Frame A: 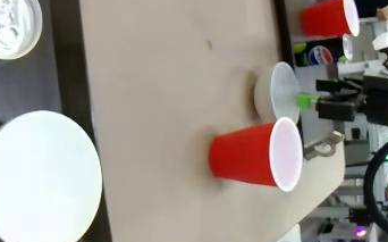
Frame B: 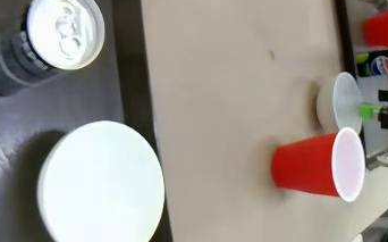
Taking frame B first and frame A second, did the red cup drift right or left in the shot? left
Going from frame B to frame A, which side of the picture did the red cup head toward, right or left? left
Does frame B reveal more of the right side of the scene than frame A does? no
